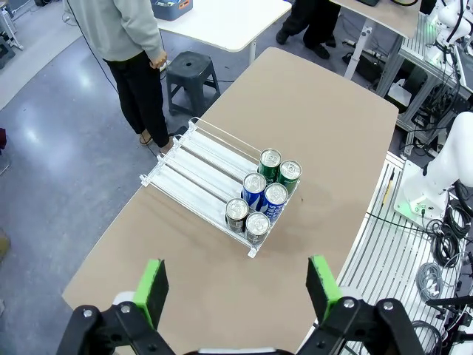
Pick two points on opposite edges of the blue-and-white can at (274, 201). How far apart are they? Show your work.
Real span: about 4.8 cm
Endpoints: (264, 196), (283, 206)
Span in pixels = sqrt((283 - 264)^2 + (206 - 196)^2) = 21 px
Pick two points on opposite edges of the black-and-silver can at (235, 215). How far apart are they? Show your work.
Real span: about 4.7 cm
Endpoints: (225, 215), (247, 215)
Span in pixels = 247 - 225 = 22 px
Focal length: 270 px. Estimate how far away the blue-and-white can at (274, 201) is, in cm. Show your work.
Distance = focal length * real span / span in pixels = 270 * 4.8 / 21 = 61.7 cm
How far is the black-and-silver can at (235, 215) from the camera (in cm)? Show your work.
Distance = focal length * real span / span in pixels = 270 * 4.7 / 22 = 57.7 cm
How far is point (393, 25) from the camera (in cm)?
122.5
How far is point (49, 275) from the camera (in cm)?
140.0
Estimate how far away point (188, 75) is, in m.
1.610
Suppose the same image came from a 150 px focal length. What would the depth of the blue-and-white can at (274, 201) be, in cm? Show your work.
Distance = focal length * real span / span in pixels = 150 * 4.8 / 21 = 34.3 cm
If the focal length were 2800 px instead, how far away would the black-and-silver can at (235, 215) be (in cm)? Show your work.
Distance = focal length * real span / span in pixels = 2800 * 4.7 / 22 = 598.2 cm
